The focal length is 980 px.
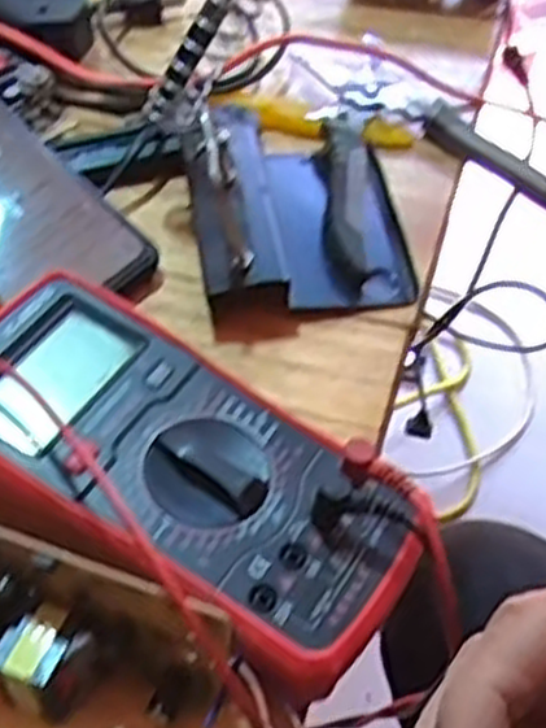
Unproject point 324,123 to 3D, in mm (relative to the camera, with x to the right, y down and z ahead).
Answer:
(26, -123, 513)

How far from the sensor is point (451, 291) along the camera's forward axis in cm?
118.5

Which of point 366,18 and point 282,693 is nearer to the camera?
point 282,693

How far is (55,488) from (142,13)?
34.6 cm

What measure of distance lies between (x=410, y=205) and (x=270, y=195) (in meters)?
0.070

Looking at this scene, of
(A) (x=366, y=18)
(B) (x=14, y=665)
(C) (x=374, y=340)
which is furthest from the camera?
(A) (x=366, y=18)

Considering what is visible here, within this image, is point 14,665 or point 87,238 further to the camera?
point 87,238

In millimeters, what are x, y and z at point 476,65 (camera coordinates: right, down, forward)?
(118, -172, 583)

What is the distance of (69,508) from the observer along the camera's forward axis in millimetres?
333

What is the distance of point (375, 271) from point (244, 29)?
0.197 meters

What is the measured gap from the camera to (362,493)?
1.077ft

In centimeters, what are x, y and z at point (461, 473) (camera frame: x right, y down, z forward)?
(19.6, 11.5, 103.0)

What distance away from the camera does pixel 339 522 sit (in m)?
0.340

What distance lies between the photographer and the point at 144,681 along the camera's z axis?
33.4 centimetres

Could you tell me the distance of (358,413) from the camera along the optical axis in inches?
16.44

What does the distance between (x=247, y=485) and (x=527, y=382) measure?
801 millimetres

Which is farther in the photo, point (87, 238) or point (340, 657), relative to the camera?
point (87, 238)

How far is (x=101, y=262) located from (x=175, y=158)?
0.271 ft

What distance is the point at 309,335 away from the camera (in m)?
0.444

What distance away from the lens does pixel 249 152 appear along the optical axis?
0.494 metres

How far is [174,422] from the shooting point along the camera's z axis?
35.6 cm

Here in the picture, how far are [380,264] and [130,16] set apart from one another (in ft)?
0.792

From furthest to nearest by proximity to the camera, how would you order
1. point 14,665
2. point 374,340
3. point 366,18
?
point 366,18 → point 374,340 → point 14,665
